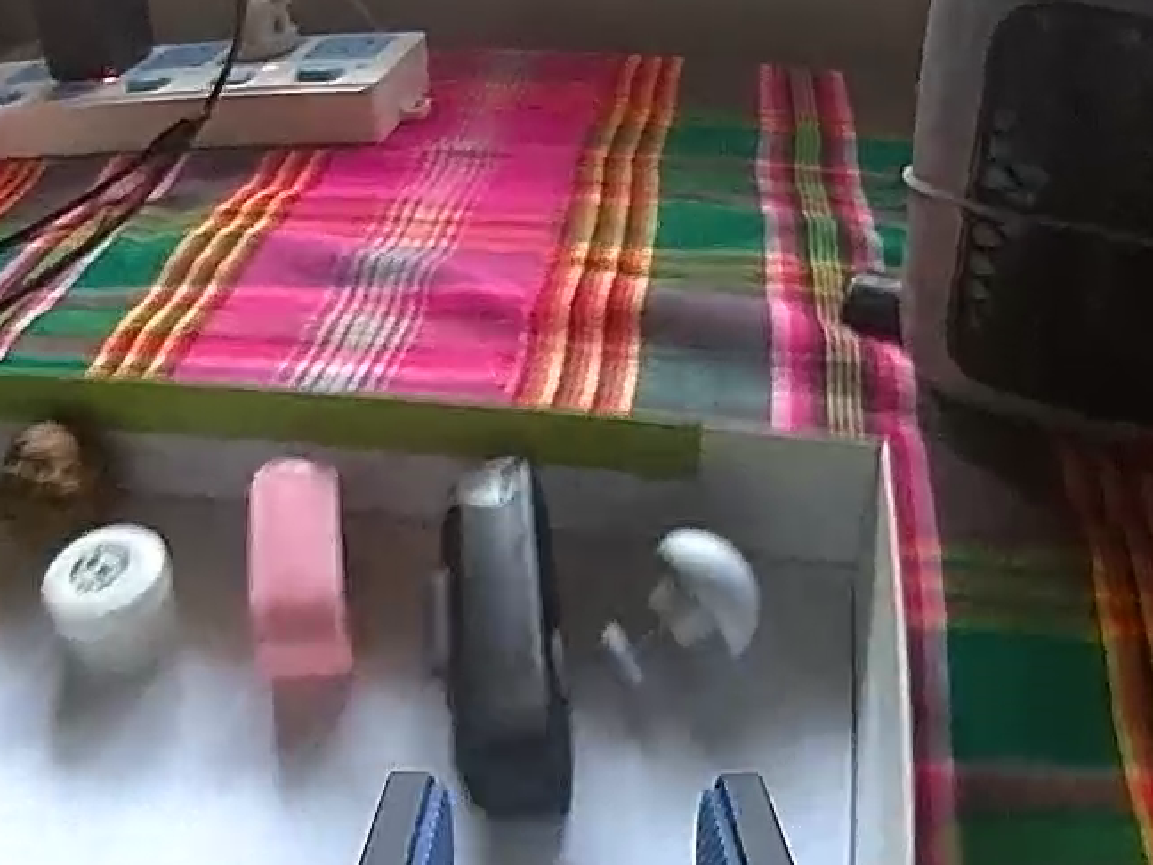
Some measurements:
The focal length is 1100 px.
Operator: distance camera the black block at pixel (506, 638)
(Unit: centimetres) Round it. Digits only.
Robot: 19
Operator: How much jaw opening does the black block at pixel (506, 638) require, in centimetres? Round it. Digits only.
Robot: 2
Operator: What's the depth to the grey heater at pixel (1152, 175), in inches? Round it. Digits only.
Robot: 8
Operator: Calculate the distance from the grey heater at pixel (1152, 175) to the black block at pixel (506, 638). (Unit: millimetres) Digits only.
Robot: 172
